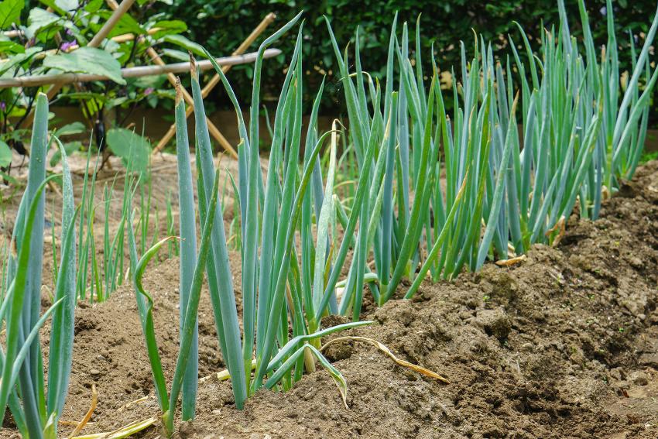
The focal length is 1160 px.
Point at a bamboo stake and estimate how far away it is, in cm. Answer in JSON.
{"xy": [217, 77], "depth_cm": 344.0}
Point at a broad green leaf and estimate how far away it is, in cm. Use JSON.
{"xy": [87, 63], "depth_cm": 266.0}
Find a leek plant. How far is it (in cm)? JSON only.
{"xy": [275, 238], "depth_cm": 168.9}
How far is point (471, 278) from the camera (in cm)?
198.9
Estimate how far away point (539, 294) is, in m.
1.994
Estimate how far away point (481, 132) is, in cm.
190.5
